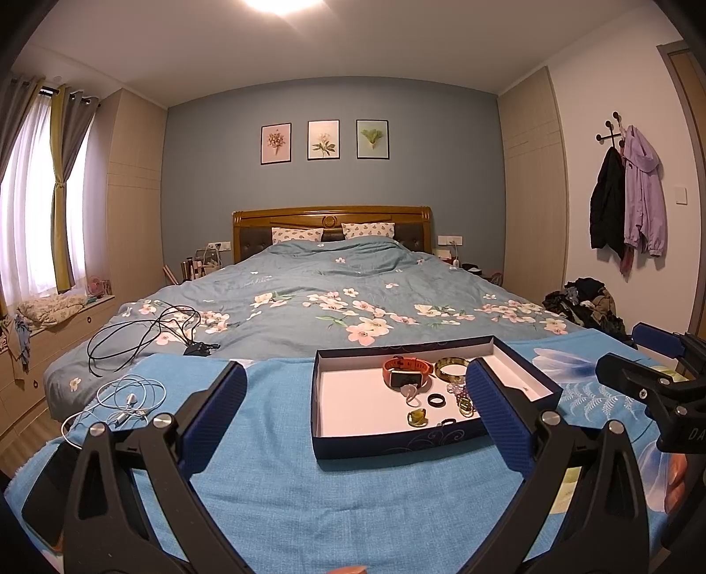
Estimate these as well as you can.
pixel 511,140 depth from viewpoint:
2.1 meters
camera proximity pixel 271,408 vs pixel 224,179:
pixel 271,408
measured depth of pixel 405,256:
2.0 meters
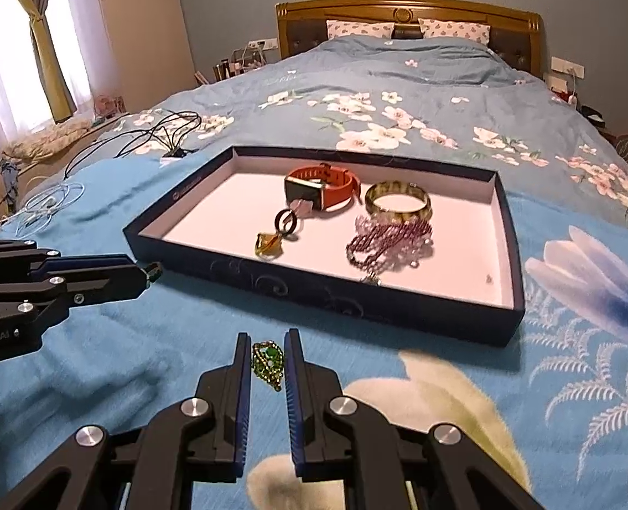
pixel 122,63 depth from viewpoint:
2.0 meters
camera proximity pixel 202,399 vs pixel 491,386:
pixel 202,399
measured depth of pixel 283,307:
0.2 meters
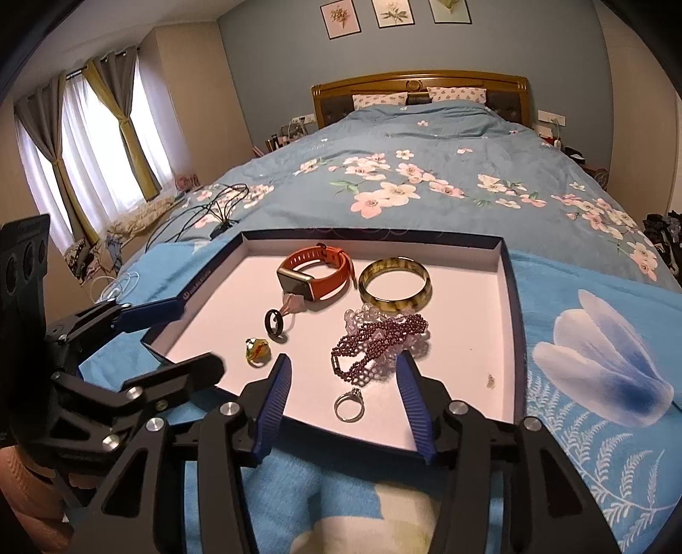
pixel 336,76 depth from viewpoint:
1.7 meters
camera proximity pixel 550,407 vs pixel 386,300:
pixel 550,407
measured depth of pixel 240,103:
2.2 meters
